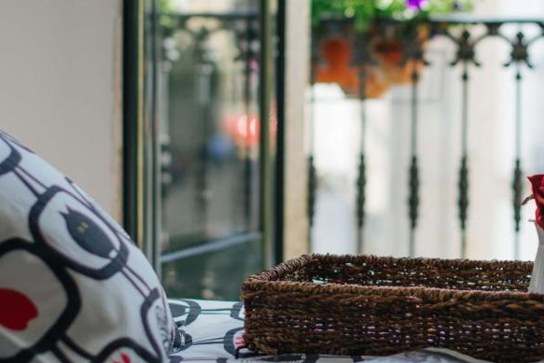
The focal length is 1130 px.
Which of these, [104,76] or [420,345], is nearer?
[420,345]

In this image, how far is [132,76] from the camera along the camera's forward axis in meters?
2.91

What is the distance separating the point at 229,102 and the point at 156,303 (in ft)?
6.23

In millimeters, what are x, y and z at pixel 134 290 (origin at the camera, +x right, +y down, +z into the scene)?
(-165, 132, 1382)

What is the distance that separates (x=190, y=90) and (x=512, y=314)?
1.94 m

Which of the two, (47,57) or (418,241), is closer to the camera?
(47,57)

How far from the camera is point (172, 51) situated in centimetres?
318

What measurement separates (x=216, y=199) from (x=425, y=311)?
1805mm

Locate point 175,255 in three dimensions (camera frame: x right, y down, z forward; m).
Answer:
(-0.26, 0.20, 3.12)

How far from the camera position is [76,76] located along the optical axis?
2.94 meters

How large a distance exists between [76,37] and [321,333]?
5.25 ft

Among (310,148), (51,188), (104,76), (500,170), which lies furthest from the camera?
(500,170)

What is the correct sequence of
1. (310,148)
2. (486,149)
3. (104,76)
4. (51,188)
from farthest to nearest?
(486,149), (310,148), (104,76), (51,188)

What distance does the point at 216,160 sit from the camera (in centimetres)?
332

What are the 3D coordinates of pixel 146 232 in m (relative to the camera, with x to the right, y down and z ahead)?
(-0.33, 0.13, 3.00)

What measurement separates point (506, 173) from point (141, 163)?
19.5ft

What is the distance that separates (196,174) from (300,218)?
1.47 feet

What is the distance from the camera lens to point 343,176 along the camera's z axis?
8.04 m

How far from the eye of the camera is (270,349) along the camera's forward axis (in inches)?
61.3

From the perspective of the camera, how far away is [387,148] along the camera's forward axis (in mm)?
7182

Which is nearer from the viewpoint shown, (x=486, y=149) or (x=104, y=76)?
(x=104, y=76)

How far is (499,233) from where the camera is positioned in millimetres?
7914

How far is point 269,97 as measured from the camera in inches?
119
